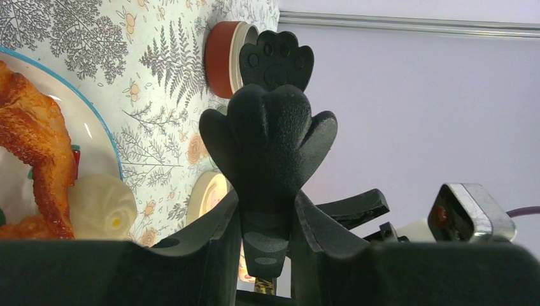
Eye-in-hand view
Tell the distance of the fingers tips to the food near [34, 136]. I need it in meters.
0.127 m
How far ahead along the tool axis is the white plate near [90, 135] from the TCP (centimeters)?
5.7 cm
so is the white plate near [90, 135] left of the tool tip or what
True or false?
True
